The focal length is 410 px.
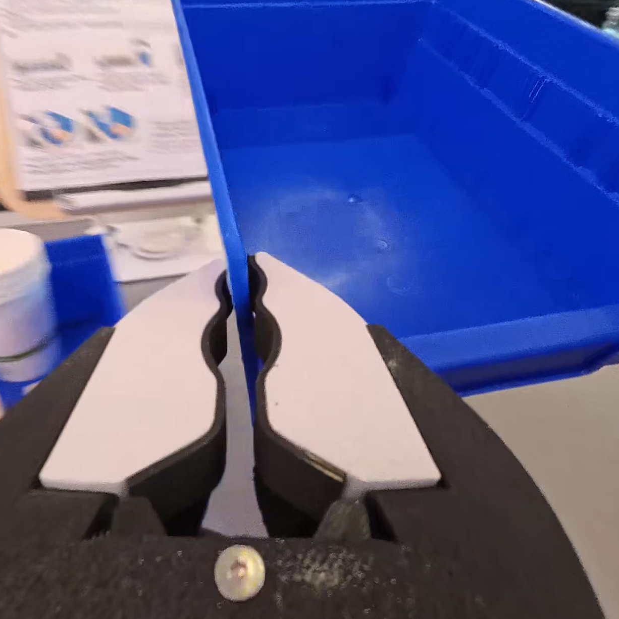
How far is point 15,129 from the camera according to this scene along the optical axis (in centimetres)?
38.5

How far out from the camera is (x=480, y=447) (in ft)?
0.25

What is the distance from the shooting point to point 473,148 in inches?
11.71

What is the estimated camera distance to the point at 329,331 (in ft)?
0.31

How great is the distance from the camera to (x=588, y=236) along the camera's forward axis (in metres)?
0.24

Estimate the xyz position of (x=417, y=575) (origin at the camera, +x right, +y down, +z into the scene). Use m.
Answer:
(0.012, 0.032, 0.053)

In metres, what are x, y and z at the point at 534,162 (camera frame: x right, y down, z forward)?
(0.128, -0.088, 0.260)

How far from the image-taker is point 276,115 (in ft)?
1.09

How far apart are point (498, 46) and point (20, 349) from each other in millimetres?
445

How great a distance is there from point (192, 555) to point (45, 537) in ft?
0.07

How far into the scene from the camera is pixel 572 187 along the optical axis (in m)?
0.24

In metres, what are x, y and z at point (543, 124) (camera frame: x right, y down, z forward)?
(0.131, -0.108, 0.255)

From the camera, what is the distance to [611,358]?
0.560 ft

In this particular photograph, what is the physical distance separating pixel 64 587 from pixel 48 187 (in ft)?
1.55

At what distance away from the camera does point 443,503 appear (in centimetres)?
6.6

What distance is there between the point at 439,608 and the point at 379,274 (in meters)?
0.20
